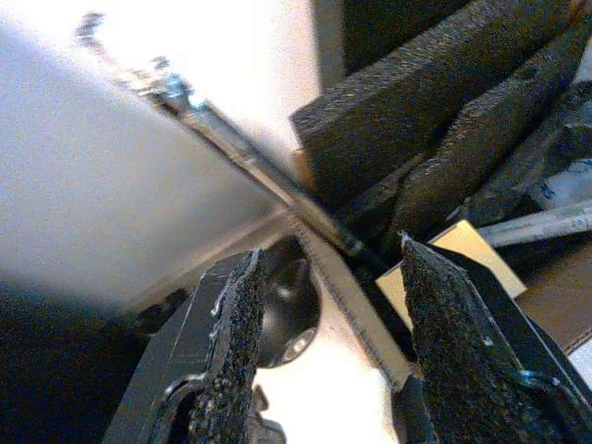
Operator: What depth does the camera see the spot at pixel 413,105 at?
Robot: 282 millimeters
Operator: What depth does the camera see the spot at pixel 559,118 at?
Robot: 328 millimeters
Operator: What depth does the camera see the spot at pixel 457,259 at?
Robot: 88 millimeters
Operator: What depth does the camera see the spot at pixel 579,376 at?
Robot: 62 millimeters
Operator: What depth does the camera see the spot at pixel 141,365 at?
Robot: 67 millimeters
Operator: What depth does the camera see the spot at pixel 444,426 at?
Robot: 81 millimeters
